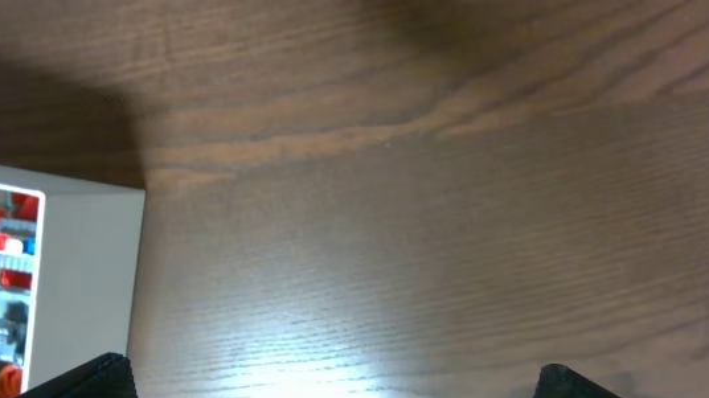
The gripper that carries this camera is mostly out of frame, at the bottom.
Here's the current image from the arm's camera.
* **fingertips to the round orange lattice toy:** 317 millimetres
